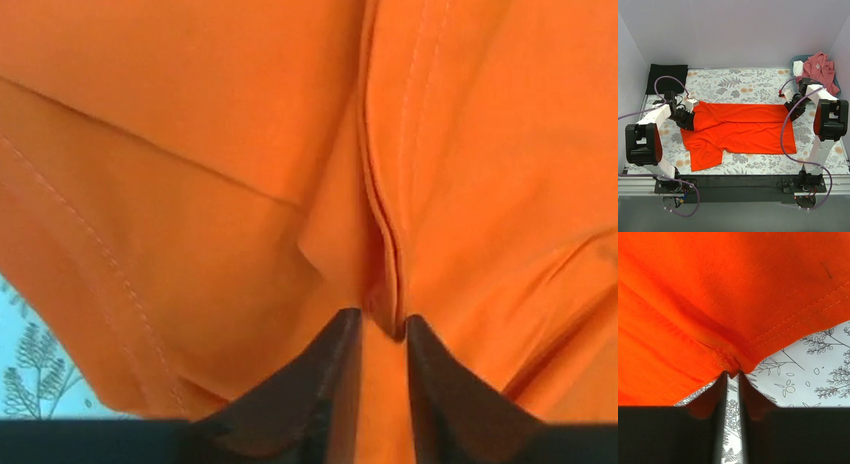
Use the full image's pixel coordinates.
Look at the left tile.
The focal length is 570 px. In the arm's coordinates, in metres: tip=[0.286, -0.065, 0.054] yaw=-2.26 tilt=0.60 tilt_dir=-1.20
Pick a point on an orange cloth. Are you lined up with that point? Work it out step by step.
Orange cloth: at (514, 120)
Where the gripper would land, going straight down: (354, 287)
Gap right in the picture ≈ 0.055 m
Gap up in the picture ≈ 0.047 m
Picture right, in the arm's axes = (cos(yaw), sin(yaw)) = (cos(-2.26), sin(-2.26)) = (-0.636, -0.772)
Picture up, in the arm's axes = (-sin(yaw), cos(yaw)) = (0.772, -0.636)
Move = gap right × picture right + gap up × picture up = 0.055 × (-0.636, -0.772) + 0.047 × (0.772, -0.636) = (0.001, -0.072) m
Goal = tip + move = (0.286, -0.065) + (0.001, -0.072) = (0.287, -0.137) m
Distance to move = √(0.001² + (-0.072)²) = 0.072 m
Lined up (within 0.02 m)? 0.072 ≥ 0.02, so no
